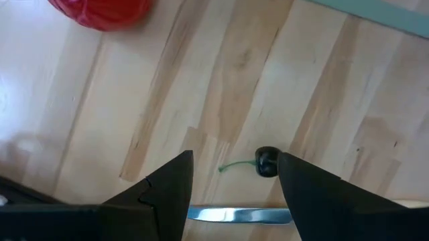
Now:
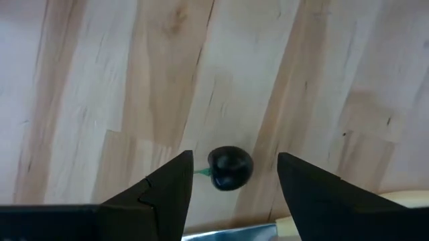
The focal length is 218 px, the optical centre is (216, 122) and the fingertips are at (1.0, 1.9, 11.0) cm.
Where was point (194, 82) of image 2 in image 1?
[250, 102]
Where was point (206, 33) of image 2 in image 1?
[262, 69]
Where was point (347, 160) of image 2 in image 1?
[359, 169]
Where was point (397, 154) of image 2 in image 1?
[401, 171]
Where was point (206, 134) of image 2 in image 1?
[255, 136]
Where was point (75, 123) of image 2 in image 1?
[169, 120]
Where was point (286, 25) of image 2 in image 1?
[319, 69]
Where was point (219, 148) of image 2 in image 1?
[263, 147]
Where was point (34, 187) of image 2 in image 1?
[136, 160]
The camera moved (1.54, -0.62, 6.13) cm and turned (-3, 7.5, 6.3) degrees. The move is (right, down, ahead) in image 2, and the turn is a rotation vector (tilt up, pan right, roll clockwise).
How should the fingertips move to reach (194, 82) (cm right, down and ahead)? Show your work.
Same point in image 1: (250, 102)
Lens distortion: small
Corrected for the turn = (250, 102) rotated by (3, -7.5, -6.3) degrees = (218, 89)
Parallax in x = 218 - 194 = 24 px
Pixels from centre = 218 - 216 = 2 px
Depth = (focal length * move right - pixels from centre * move ahead) / parallax = (218 * 1.54 - 2 * 6.13) / 24 = (335.72 - 12.26) / 24 = 323.46 / 24 = 13.5 cm
Right of the camera = (x - centre x) * depth / focal length = (194 - 216) * 13.5 / 218 = -1.4 cm
Down from the camera = (y - centre y) * depth / focal length = (82 - 122) * 13.5 / 218 = -2.5 cm
From the fingertips = (right, down, depth) - fingertips = (-1.4, -2.5, 13.5) - (1.0, 1.9, 11.0) = (-2.4, -4.4, 2.5) cm
Is that point where the fingertips would close? no
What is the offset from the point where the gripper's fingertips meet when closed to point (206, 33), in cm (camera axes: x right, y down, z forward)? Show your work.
Same point in image 1: (262, 69)
Lens distortion: small
Corrected for the turn = (262, 69) rotated by (3, -7.5, -6.3) degrees = (227, 55)
Parallax in y = 55 - 33 = 22 px
Pixels from centre = 55 - 122 = -67 px
Depth = (focal length * move down - pixels from centre * move ahead) / parallax = (218 * (-0.62) - (-67) * 6.13) / 22 = (-135.16 - (-410.71)) / 22 = 275.55 / 22 = 12.5 cm
Right of the camera = (x - centre x) * depth / focal length = (206 - 216) * 12.5 / 218 = -0.6 cm
Down from the camera = (y - centre y) * depth / focal length = (33 - 122) * 12.5 / 218 = -5.1 cm
From the fingertips = (right, down, depth) - fingertips = (-0.6, -5.1, 12.5) - (1.0, 1.9, 11.0) = (-1.6, -7.0, 1.5) cm
Is that point where the fingertips would close? no
